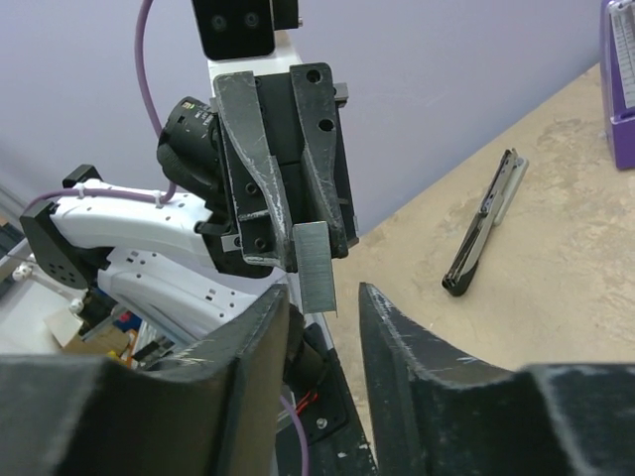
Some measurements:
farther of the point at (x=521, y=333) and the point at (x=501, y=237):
point at (x=501, y=237)
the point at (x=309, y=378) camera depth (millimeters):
551
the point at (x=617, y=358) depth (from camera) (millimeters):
373
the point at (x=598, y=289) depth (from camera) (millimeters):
429
